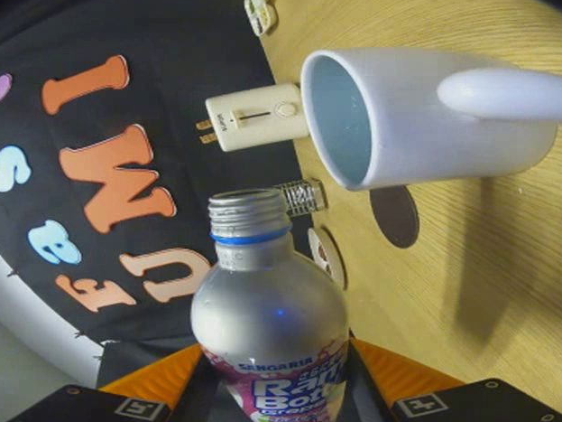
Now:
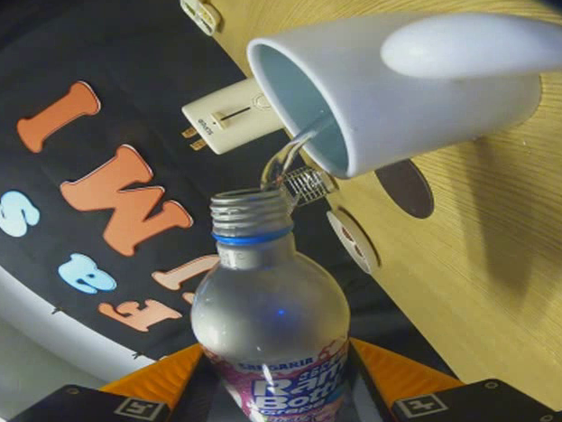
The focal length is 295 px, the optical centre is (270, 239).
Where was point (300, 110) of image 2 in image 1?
[330, 123]
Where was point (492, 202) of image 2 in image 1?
[473, 240]
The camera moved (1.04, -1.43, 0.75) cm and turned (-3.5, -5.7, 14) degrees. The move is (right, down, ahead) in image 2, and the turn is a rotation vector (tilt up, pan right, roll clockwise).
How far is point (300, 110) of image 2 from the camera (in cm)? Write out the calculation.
Same point in image 1: (330, 123)
Lens distortion: too large to triangulate
Depth: about 9.8 cm
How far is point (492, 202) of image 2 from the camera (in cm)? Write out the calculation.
Same point in image 1: (473, 240)
Lens distortion: too large to triangulate
Depth: about 10.8 cm
